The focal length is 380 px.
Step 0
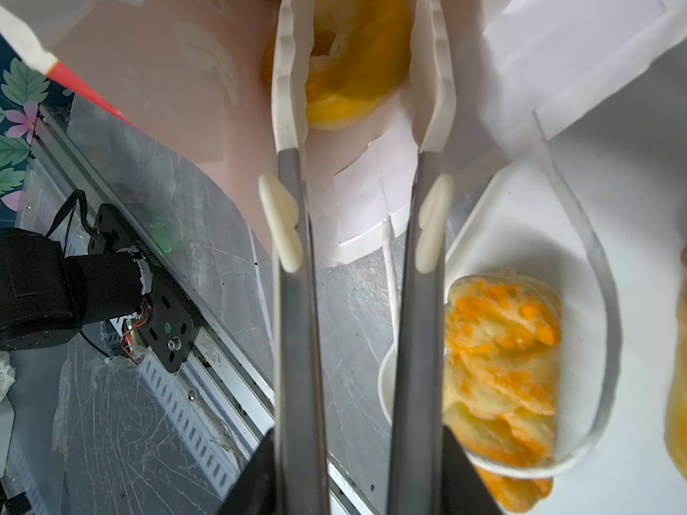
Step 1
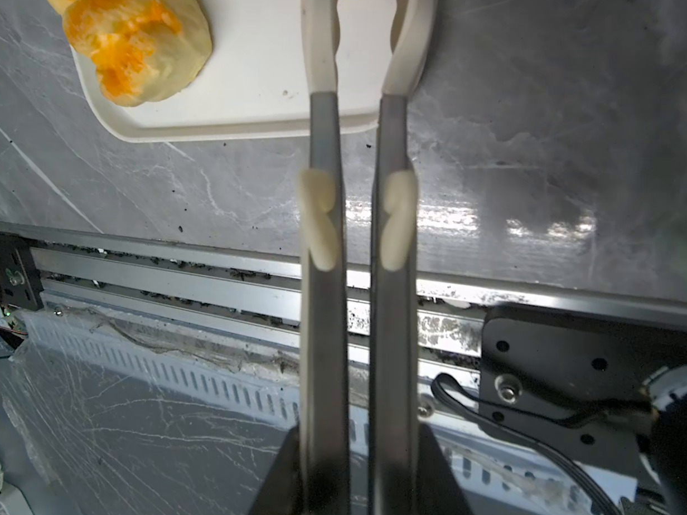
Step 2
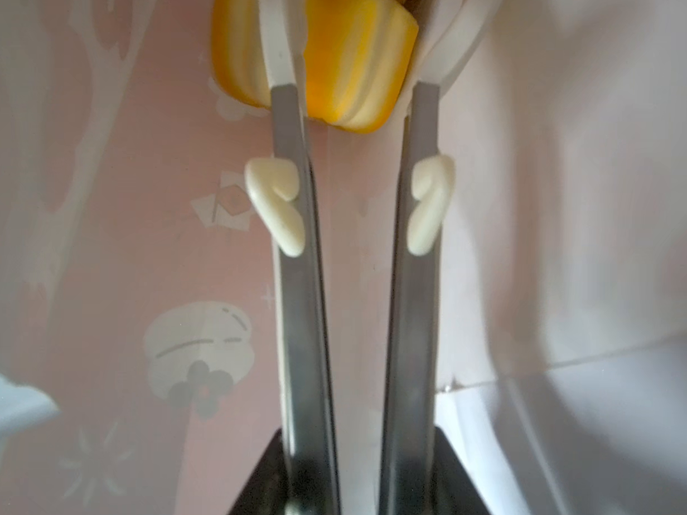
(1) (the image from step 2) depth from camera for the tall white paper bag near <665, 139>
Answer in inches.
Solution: 2.5 inches
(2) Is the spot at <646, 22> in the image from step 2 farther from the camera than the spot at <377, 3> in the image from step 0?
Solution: Nope
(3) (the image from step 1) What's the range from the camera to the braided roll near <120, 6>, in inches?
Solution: 6.5 inches
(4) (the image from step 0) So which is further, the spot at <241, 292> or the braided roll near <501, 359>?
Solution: The spot at <241, 292>
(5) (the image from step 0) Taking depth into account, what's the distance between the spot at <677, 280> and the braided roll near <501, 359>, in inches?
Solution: 3.6 inches
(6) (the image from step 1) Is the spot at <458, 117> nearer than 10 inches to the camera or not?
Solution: Yep
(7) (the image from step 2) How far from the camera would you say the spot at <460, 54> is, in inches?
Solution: 3.6 inches
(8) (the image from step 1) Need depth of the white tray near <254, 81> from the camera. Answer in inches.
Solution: 7.7 inches
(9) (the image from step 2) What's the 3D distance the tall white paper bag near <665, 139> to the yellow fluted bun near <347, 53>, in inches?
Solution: 4.9 inches
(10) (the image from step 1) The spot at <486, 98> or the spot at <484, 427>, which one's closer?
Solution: The spot at <486, 98>
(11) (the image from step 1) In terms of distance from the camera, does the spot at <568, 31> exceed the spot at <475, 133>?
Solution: Nope
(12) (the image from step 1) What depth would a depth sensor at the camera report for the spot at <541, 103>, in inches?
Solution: 5.8 inches
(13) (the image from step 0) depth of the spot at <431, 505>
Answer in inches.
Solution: 2.7 inches
